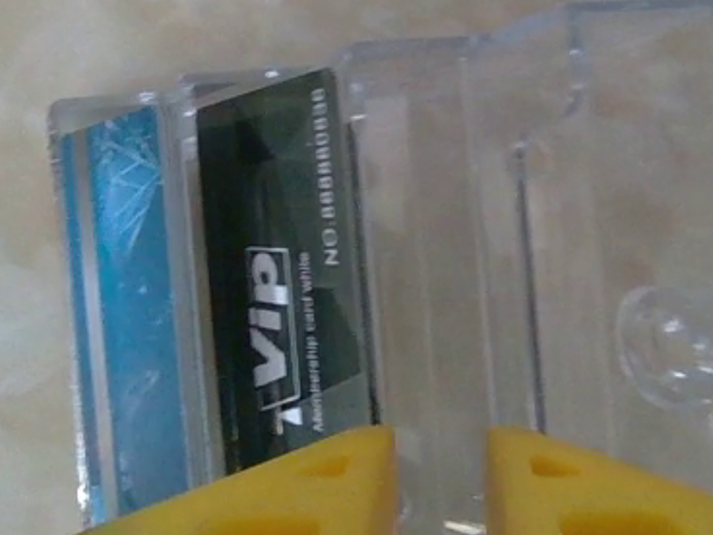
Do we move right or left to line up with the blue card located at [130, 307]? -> left
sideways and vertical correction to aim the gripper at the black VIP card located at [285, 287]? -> left 2.5 centimeters, up 0.2 centimeters
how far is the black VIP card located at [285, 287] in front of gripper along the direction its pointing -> approximately 3.6 centimeters
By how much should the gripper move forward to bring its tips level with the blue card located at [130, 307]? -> approximately 4.7 centimeters
